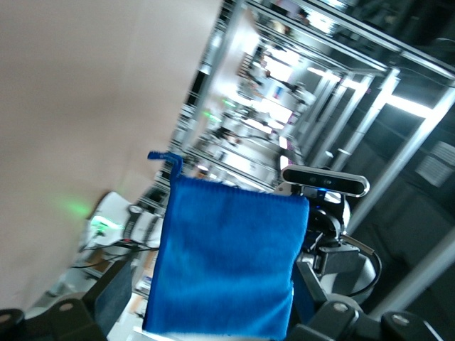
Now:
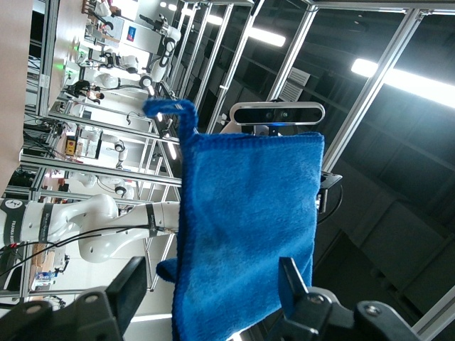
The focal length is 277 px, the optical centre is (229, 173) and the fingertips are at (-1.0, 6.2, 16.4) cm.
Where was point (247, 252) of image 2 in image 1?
[208, 267]
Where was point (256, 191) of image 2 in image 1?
[225, 225]
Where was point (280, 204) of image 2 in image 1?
[247, 242]
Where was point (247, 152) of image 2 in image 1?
[221, 195]
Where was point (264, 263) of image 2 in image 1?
[227, 284]
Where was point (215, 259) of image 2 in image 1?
[181, 261]
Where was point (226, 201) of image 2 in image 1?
[200, 225]
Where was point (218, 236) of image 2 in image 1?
[185, 246]
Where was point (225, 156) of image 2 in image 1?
[203, 193]
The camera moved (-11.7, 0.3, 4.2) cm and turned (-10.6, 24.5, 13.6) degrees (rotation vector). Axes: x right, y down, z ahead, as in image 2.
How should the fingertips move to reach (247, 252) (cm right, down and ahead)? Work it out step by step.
In image 1: (208, 267)
Lens distortion: small
With the camera's turn undone = (208, 267) rotated by (10.6, -24.5, -13.6) degrees = (102, 237)
Disparity in x = 102 - 247 = -145 px
Pixels from centre = 102 - 229 = -127 px
Depth = (focal length * move right - pixels from centre * move ahead) / disparity = (277 * (-11.7) - (-127) * 4.2) / (-145) = (-3240.9 - (-533.4)) / (-145) = -2707.5 / (-145) = 18.7 cm
Right of the camera = (x - centre x) * depth / focal length = (247 - 229) * 18.7 / 277 = 1.2 cm
Down from the camera = (y - centre y) * depth / focal length = (252 - 173) * 18.7 / 277 = 5.3 cm
From the fingertips = (right, down, depth) - fingertips = (1.2, 5.3, 18.7) - (-1.0, 6.2, 16.4) = (2.2, -0.9, 2.3) cm
Is that point where the fingertips would close? no
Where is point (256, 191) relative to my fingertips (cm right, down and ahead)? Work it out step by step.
In image 1: (225, 225)
Lens distortion: small
With the camera's turn undone = (225, 225) rotated by (10.6, -24.5, -13.6) degrees = (108, 190)
Disparity in x = 108 - 256 = -148 px
Pixels from centre = 108 - 229 = -121 px
Depth = (focal length * move right - pixels from centre * move ahead) / disparity = (277 * (-11.7) - (-121) * 4.2) / (-148) = (-3240.9 - (-508.2)) / (-148) = -2732.7 / (-148) = 18.5 cm
Right of the camera = (x - centre x) * depth / focal length = (256 - 229) * 18.5 / 277 = 1.8 cm
Down from the camera = (y - centre y) * depth / focal length = (191 - 173) * 18.5 / 277 = 1.2 cm
From the fingertips = (right, down, depth) - fingertips = (1.8, 1.2, 18.5) - (-1.0, 6.2, 16.4) = (2.8, -5.0, 2.1) cm
Is that point where the fingertips would close? no
